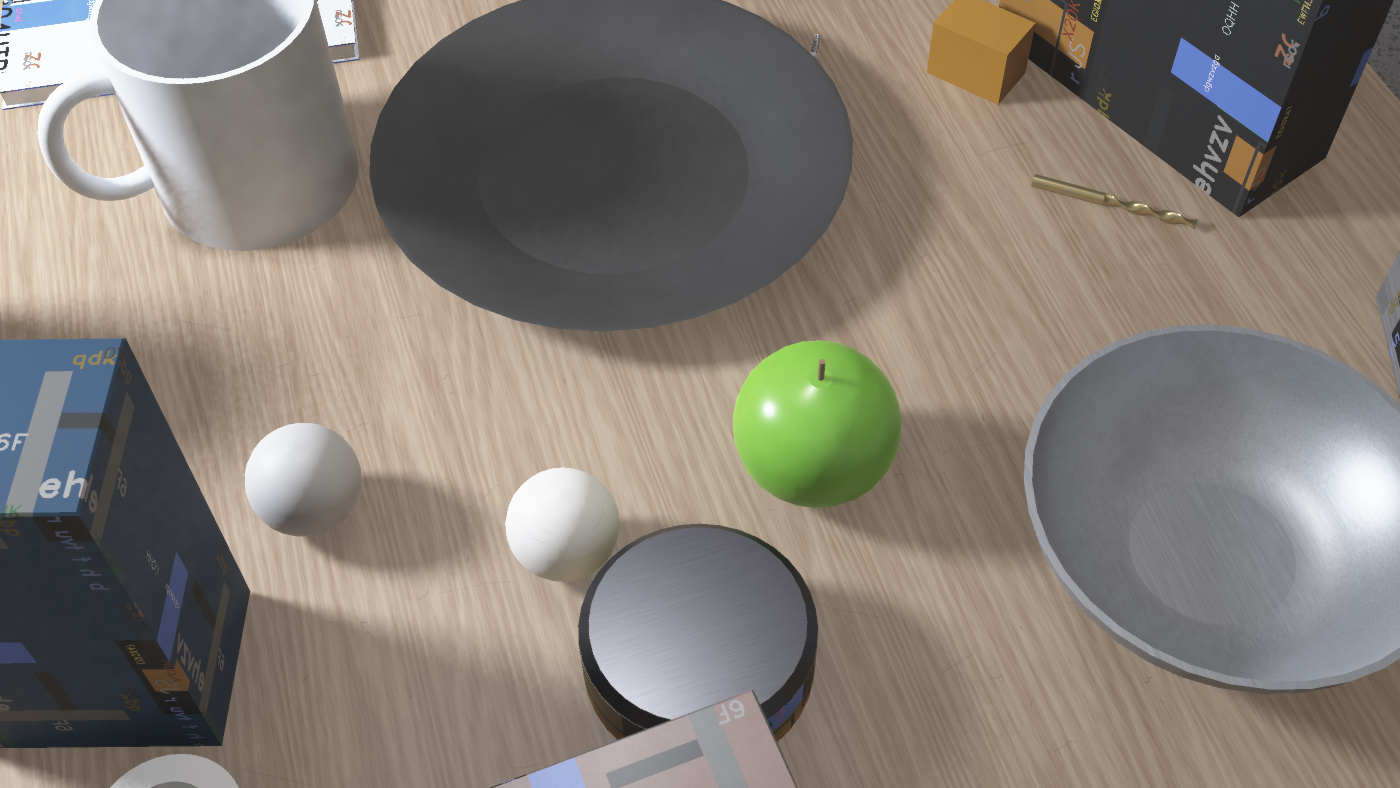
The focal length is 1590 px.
Not the pixel distance, the real one: how far is the bowl at (1225, 506) from pixel (747, 393)? About 19.3 centimetres.
Am I right that the bowl at (1225, 506) is closer to the camera than pixel (572, 119), or not? (yes/no) Yes.
Tell me whether the ball at (303, 479) is closer to the camera than pixel (379, 256). (yes/no) Yes.
depth check: pixel (930, 280) vs pixel (584, 611), which is farther Pixel (930, 280).
What depth would a depth sensor at the camera report for the mug at (221, 131)? About 65.2 centimetres.
Tell me the distance from the camera to pixel (196, 94). About 63.5 centimetres.
depth of pixel (842, 369) About 59.4 centimetres.
